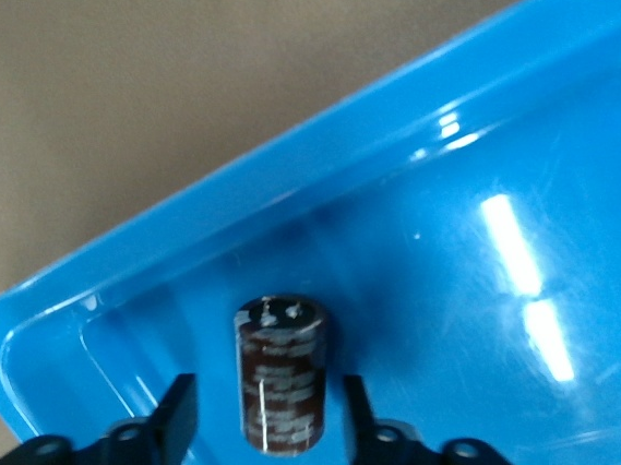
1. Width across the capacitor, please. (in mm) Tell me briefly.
I'd say 28 mm.
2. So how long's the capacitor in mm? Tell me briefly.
close to 53 mm
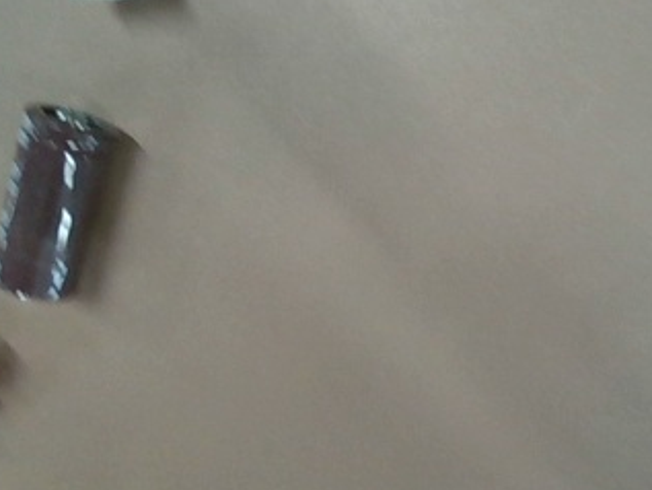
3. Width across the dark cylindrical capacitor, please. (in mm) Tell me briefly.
I'd say 28 mm.
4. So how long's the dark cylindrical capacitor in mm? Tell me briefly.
close to 66 mm
